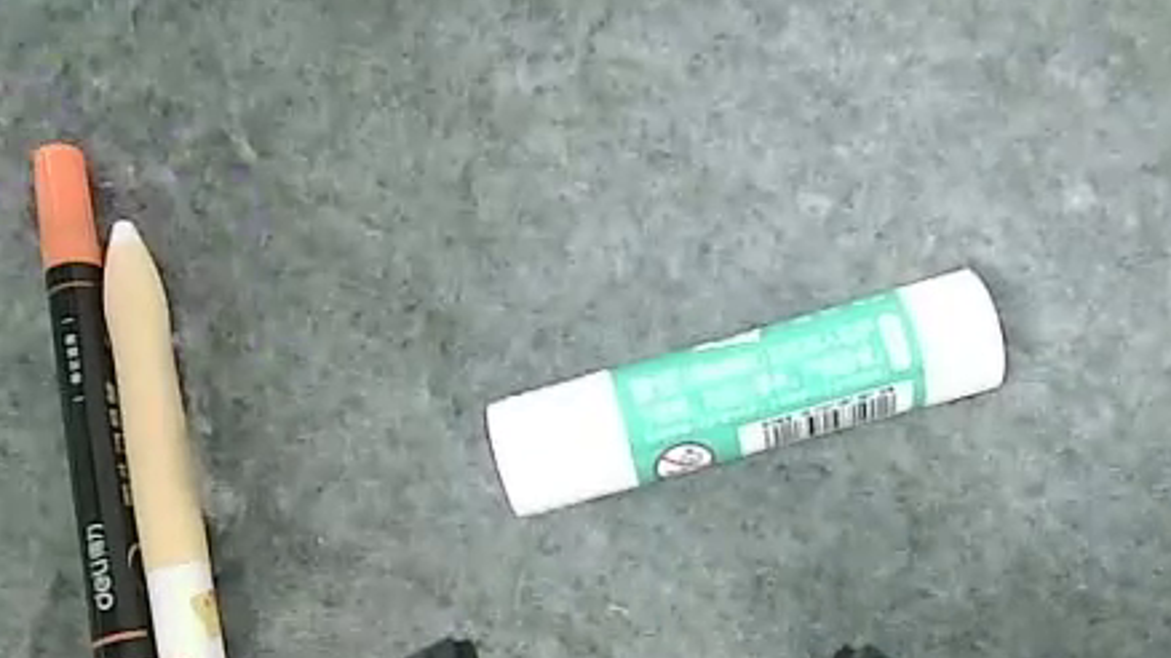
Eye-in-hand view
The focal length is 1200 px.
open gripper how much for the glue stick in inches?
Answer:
I'd estimate 0.7 inches.
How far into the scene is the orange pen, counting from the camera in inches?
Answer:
The camera is 8.0 inches from the orange pen.
